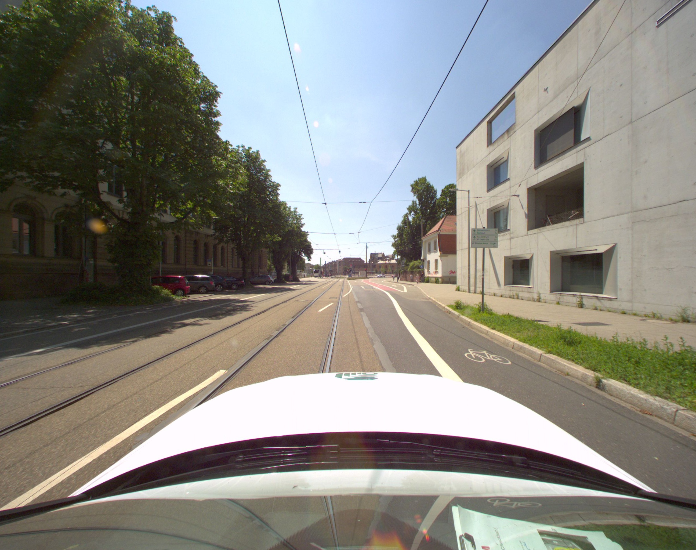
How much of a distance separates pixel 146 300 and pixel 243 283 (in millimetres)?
13376

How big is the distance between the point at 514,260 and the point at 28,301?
26779mm

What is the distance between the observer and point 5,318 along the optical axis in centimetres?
885

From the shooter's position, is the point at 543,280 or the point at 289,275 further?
the point at 289,275

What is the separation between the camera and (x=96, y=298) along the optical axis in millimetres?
13262

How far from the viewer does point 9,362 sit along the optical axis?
438 cm

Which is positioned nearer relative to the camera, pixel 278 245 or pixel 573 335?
pixel 573 335

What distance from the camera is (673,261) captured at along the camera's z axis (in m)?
8.30

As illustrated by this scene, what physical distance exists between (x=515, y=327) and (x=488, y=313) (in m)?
2.57

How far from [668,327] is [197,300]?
19.4 m

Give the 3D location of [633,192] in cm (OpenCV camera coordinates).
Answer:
(1023, -292, 948)

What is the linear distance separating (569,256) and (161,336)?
18.6 metres

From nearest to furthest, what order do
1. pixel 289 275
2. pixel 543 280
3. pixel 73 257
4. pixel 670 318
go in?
pixel 670 318, pixel 543 280, pixel 73 257, pixel 289 275

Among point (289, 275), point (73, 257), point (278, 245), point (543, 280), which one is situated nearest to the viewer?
point (543, 280)

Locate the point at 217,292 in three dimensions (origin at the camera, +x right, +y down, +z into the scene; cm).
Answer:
(-1167, 157, 2241)

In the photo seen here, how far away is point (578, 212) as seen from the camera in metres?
12.3

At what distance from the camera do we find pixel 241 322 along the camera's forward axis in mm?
8012

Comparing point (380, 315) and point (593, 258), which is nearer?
point (380, 315)

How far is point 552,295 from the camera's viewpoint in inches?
523

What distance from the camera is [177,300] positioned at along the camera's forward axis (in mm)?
15562

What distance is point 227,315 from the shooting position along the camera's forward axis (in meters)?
9.41

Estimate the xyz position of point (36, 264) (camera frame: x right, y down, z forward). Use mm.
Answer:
(-18353, -491, 15106)

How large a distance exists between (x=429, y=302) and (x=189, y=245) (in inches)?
1045
